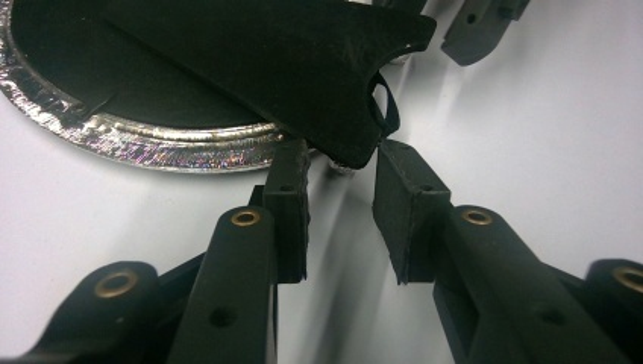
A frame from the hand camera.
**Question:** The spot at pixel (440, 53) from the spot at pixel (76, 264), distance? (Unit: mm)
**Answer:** The distance of the spot at pixel (440, 53) from the spot at pixel (76, 264) is about 157 mm.

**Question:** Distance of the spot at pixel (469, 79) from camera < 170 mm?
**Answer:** Yes.

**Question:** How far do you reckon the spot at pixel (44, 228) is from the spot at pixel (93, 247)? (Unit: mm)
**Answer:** The distance of the spot at pixel (44, 228) from the spot at pixel (93, 247) is about 19 mm.

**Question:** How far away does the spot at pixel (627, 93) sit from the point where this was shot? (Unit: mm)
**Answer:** Measured from the camera, the spot at pixel (627, 93) is 133 mm away.

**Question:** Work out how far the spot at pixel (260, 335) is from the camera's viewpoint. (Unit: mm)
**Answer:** From where the picture was taken, the spot at pixel (260, 335) is about 47 mm away.

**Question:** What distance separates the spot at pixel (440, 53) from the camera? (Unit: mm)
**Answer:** The distance from the camera to the spot at pixel (440, 53) is 143 mm.

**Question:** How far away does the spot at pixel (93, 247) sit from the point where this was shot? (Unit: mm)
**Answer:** The spot at pixel (93, 247) sits 105 mm from the camera.

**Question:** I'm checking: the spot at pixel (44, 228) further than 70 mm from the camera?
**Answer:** Yes.

